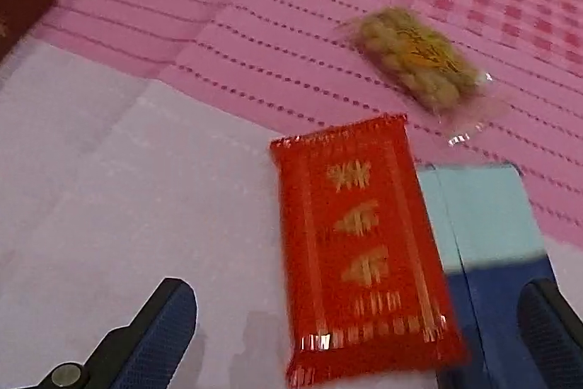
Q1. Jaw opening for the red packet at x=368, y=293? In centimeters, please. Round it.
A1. 5

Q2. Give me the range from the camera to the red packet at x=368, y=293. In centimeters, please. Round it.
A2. 14

